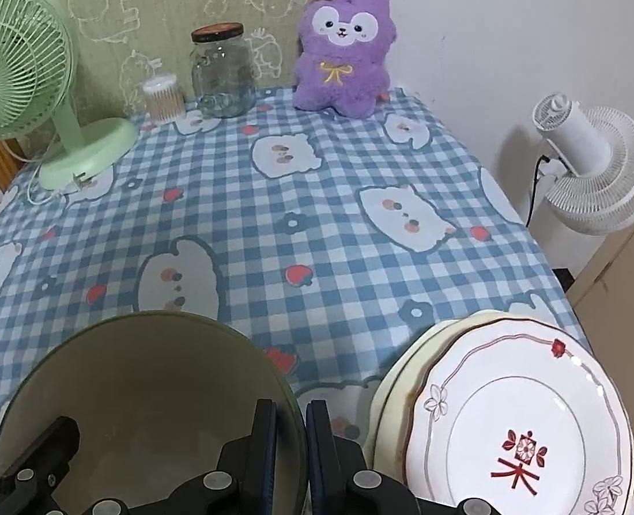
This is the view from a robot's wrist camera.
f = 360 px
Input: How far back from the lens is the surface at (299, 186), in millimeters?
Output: 374 millimeters
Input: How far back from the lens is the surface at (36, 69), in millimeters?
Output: 251 millimeters
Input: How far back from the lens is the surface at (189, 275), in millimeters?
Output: 294 millimeters
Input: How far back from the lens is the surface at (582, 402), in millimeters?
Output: 183 millimeters
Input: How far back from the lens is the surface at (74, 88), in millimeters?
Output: 452 millimeters
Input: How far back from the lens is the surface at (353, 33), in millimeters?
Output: 423 millimeters
